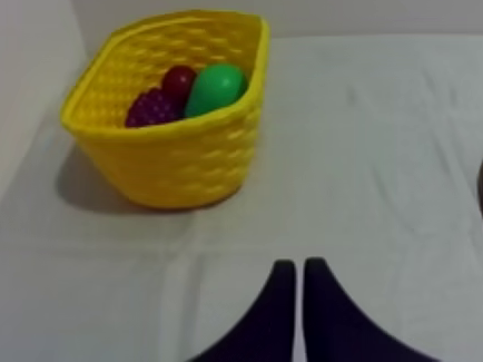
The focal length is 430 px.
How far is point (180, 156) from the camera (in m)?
0.329
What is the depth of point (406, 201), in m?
0.377
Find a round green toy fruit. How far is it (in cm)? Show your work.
Location: (220, 85)
Edge pixels: (189, 96), (243, 77)
Size in pixels = sqrt((243 - 189)^2 + (96 - 77)^2) = 57 px
True size ≈ 5.6 cm
Depth = focal length * true size / size in pixels = 430 * 5.6 / 57 = 42.2 cm
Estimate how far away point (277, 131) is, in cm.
46.6
